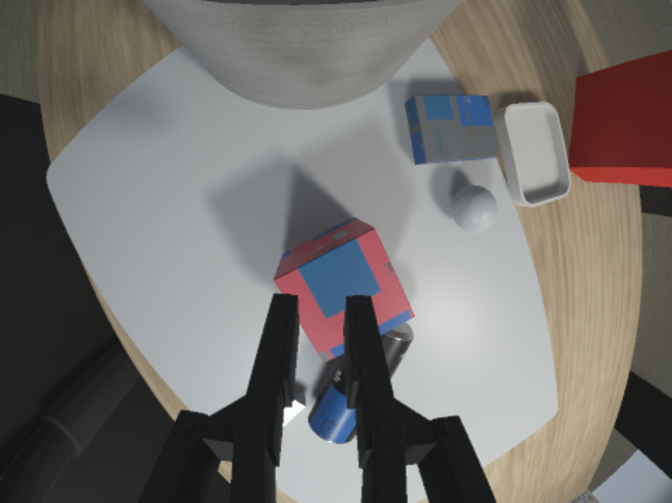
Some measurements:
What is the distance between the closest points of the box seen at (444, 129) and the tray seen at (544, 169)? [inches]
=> 0.9
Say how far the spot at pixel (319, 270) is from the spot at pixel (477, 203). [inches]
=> 5.6
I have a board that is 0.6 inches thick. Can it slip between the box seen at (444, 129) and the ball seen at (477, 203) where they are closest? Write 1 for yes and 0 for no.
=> 1
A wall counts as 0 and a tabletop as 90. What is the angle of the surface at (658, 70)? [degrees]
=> 0
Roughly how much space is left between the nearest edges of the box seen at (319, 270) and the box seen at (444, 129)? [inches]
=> 2.8
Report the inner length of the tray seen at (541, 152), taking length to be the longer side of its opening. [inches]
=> 3.9
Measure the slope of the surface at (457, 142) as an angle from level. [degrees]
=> 0
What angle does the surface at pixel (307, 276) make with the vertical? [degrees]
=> 90
